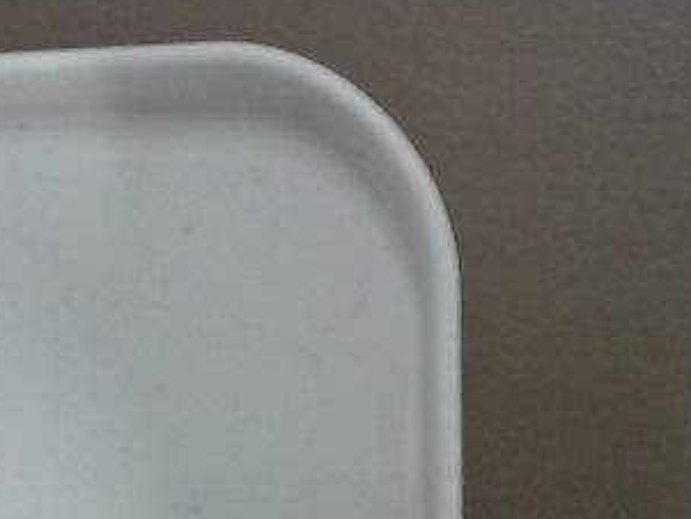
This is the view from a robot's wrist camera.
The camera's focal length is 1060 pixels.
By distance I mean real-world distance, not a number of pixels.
Question: Determine the distance from the spot at pixel column 602, row 267 to the spot at pixel column 513, row 260.
Answer: 1.9 cm

Question: Please compute the straight-line distance between the spot at pixel column 425, row 120 and the spot at pixel column 63, row 104.
(A) 7.8 cm (B) 12.5 cm
Answer: (A)

Question: Judge whether the spot at pixel column 602, row 267 lies more than 50 cm away from the camera.
(A) No (B) Yes
Answer: (A)

Question: Can you estimate how far the spot at pixel column 30, row 104 is from the spot at pixel column 407, row 164?
(A) 7.9 cm (B) 4.1 cm
Answer: (A)

